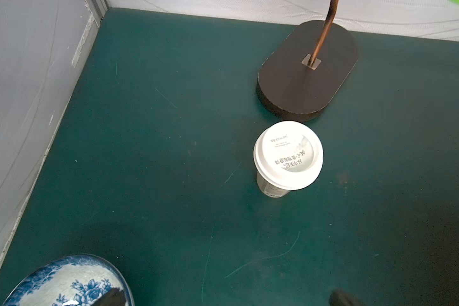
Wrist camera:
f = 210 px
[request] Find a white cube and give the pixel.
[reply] I can't answer that: there isn't a white cube in the photo.
[request] Find a blue-and-white bowl. Give the pixel, then the depth in cm.
[reply] (52, 303), 21.2 cm
